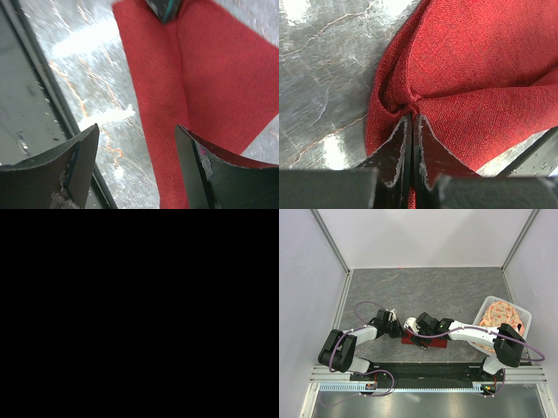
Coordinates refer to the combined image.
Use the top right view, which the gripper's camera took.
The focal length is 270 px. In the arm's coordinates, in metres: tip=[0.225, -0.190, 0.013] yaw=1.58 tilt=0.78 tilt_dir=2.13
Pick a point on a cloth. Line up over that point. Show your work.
Cloth: pixel (496, 58)
Going straight down, the gripper lands at: (402, 113)
Gap right in the image ≈ 0.083 m
Gap up in the image ≈ 0.011 m
Image right, in the arm's axes = (cos(yaw), sin(yaw)) = (cos(1.58), sin(1.58)) = (-0.009, 1.000)
Image up, in the arm's axes = (-sin(yaw), cos(yaw)) = (-1.000, -0.009)
Move = gap right · image right + gap up · image up = 0.083 · (-0.009, 1.000) + 0.011 · (-1.000, -0.009) = (-0.012, 0.083) m
Goal = tip + move = (0.225, -0.190) + (-0.012, 0.083) = (0.213, -0.107) m
Distance to move = √((-0.012)² + 0.083²) = 0.084 m
Lined up already (within 0.02 m)? 0.084 ≥ 0.02, so no
